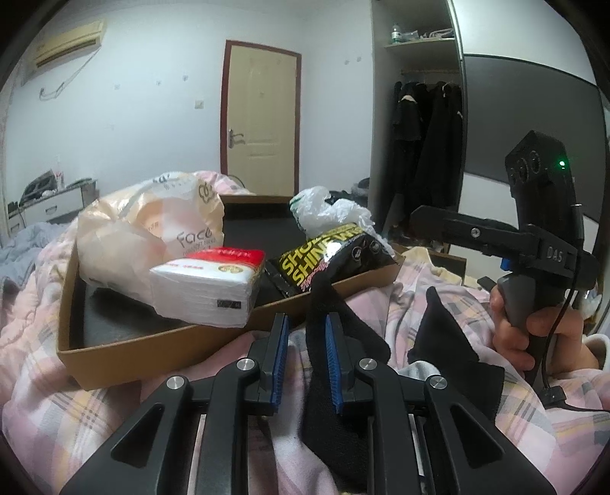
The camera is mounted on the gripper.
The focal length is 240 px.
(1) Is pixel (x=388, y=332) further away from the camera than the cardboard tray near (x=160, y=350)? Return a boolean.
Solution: True
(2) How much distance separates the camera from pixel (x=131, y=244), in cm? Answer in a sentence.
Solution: Seen from the camera, pixel (x=131, y=244) lies at a depth of 11.5 centimetres.
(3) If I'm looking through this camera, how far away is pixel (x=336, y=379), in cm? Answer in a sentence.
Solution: From the lens, pixel (x=336, y=379) is about 7.6 centimetres away.
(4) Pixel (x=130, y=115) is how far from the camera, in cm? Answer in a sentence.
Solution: Pixel (x=130, y=115) has a depth from the camera of 127.3 centimetres.
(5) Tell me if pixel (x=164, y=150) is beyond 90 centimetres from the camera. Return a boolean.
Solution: True
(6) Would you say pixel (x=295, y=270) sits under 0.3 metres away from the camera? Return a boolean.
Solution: True
